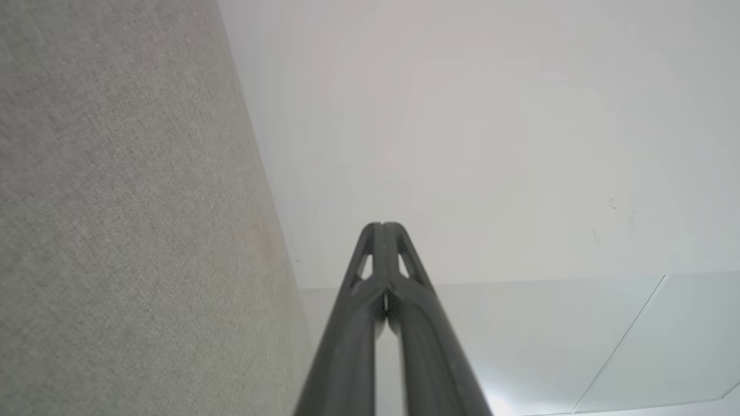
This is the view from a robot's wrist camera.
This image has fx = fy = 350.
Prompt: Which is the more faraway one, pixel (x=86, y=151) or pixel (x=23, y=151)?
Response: Pixel (x=86, y=151) is more distant.

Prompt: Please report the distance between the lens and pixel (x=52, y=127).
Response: Roughly 15.7 centimeters from the viewpoint.

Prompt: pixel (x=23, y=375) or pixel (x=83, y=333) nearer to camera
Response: Pixel (x=23, y=375).

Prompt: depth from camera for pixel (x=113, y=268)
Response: It's 19.5 centimeters away.

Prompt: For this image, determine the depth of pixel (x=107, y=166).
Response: Approximately 19.0 centimeters.

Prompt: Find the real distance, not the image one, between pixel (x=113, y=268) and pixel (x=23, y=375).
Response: Estimated: 6.2 centimeters.

